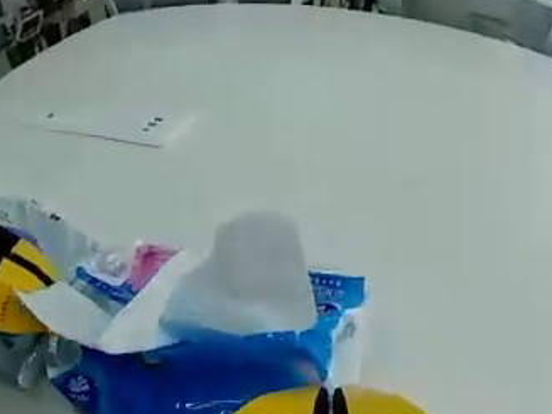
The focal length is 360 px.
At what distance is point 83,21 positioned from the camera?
3347mm

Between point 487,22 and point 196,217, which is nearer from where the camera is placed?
point 196,217

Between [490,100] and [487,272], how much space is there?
298 millimetres

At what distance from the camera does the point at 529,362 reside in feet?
0.513

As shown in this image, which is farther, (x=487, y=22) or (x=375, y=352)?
(x=487, y=22)

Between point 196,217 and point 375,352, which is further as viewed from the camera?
point 196,217

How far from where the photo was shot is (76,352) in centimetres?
15.1

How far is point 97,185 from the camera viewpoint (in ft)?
0.988

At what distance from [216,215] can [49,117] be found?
36.0 centimetres

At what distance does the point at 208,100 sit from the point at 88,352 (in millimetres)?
316

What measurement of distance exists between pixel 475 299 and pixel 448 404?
2.87 inches

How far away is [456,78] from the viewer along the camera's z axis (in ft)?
1.450

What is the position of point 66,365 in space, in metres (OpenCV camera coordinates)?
(-0.111, 0.078, 0.148)

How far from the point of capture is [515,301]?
0.187m

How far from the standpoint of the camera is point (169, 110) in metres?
0.391

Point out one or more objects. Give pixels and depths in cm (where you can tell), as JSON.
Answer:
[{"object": "tissue", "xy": [245, 276]}, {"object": "flat socket panel", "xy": [108, 125], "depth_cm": 38.2}, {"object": "table", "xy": [480, 188], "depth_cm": 26.9}]

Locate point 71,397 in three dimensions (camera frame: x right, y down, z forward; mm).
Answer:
(-107, 93, 141)

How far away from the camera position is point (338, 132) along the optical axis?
33.4 cm
